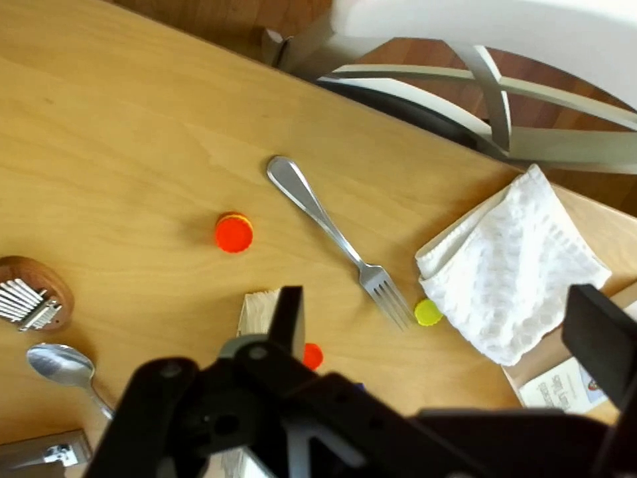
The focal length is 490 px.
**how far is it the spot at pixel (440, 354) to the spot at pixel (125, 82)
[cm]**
40.1 centimeters

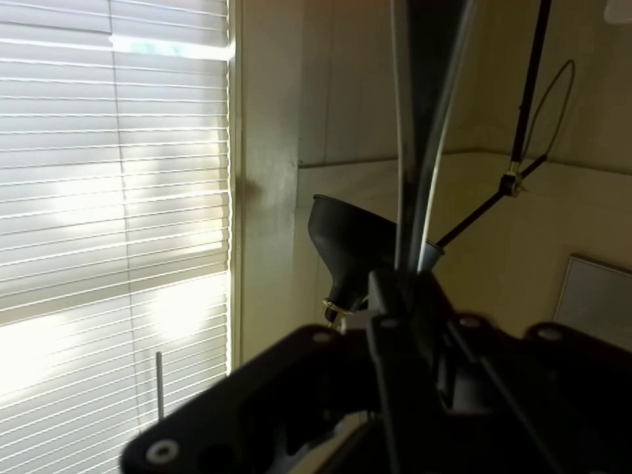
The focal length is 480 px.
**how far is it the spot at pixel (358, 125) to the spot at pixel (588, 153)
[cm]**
51.8 centimeters

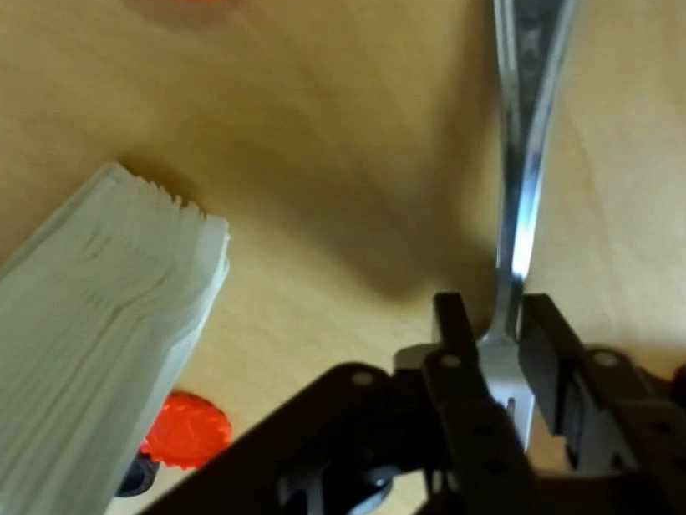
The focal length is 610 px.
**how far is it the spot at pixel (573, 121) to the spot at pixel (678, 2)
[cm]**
3.2 centimeters

